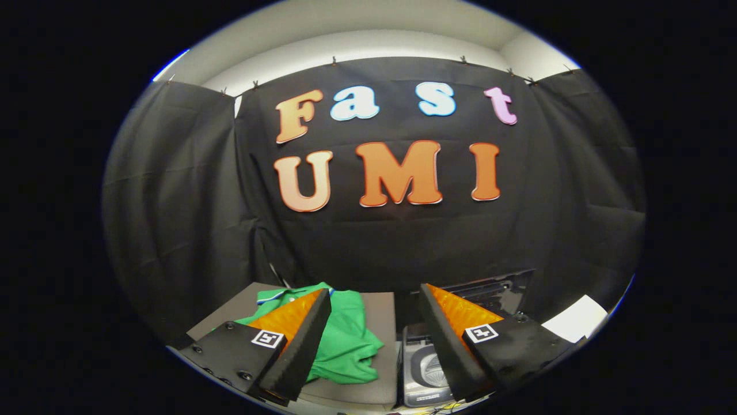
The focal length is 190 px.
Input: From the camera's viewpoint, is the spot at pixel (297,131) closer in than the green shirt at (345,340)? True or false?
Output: false
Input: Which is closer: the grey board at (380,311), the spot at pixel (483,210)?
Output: the grey board at (380,311)
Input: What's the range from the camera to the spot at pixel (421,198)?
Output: 33.9 in
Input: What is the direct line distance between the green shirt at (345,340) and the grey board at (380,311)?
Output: 4.7 in
